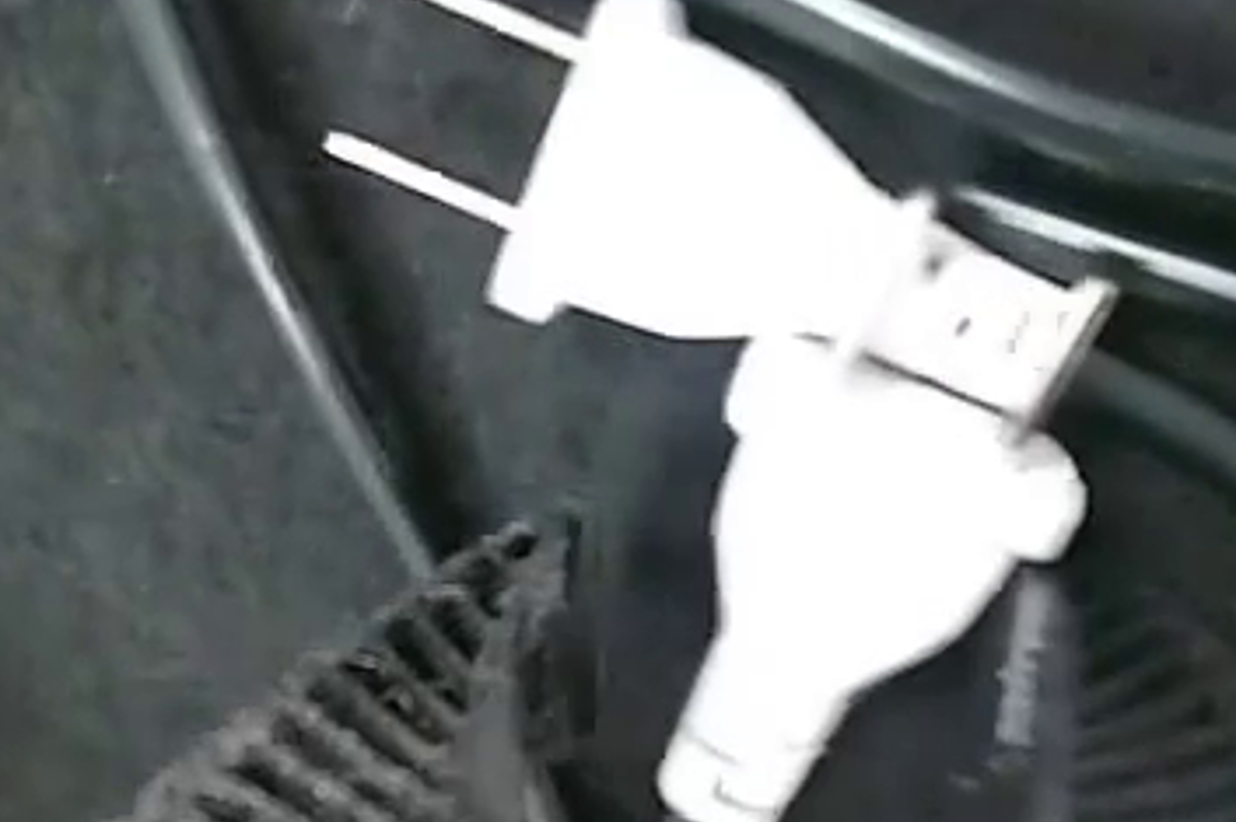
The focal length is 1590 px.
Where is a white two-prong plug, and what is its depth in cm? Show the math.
Position in the image: (688, 208)
Opposite edges: (625, 324), (782, 88)
Size in the image = √((782 − 625)² + (324 − 88)²) = 283 px
Physical size ≈ 2.1 cm
Depth = focal length × physical size ÷ size in the image = 1590 × 2.1 ÷ 283 = 11.8 cm
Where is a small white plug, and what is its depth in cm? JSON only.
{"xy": [880, 508], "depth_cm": 11.4}
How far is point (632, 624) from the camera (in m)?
0.127
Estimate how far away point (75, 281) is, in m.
0.129
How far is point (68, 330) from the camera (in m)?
0.130
